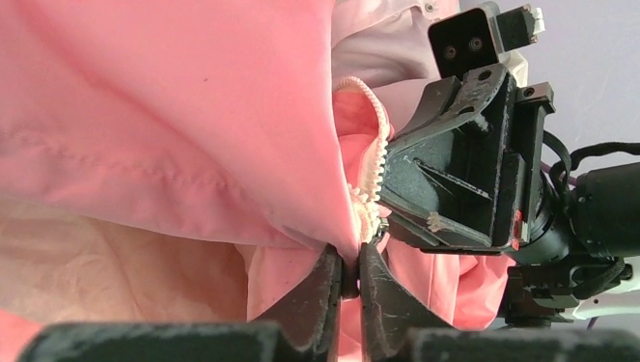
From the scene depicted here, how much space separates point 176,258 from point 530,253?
0.225m

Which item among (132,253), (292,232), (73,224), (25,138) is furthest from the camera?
(132,253)

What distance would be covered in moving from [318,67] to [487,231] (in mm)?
110

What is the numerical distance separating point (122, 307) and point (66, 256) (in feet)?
0.120

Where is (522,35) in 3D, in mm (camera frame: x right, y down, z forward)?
(123, -88, 244)

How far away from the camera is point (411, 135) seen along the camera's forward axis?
0.183 meters

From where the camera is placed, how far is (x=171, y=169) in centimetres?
18.0

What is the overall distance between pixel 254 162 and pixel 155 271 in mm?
121

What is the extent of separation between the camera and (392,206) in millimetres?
171

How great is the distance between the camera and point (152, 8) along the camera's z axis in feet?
0.564

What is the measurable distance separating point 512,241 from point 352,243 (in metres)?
0.099

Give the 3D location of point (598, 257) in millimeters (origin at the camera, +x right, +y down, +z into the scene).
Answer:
(192, 53, 267)

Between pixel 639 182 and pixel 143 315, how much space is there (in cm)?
28.4

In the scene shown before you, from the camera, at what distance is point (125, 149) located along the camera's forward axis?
180mm

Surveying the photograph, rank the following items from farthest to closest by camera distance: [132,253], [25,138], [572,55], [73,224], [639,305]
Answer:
1. [572,55]
2. [639,305]
3. [132,253]
4. [73,224]
5. [25,138]

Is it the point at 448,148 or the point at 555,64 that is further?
the point at 555,64

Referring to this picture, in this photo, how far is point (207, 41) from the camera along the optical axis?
0.167 m

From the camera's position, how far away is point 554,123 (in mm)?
747

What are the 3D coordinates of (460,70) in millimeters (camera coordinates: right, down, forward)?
(92, -72, 267)

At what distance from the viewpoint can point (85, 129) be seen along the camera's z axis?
180 mm

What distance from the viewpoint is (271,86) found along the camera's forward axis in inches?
6.19

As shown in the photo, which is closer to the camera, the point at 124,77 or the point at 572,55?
the point at 124,77

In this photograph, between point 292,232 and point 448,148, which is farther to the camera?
point 448,148
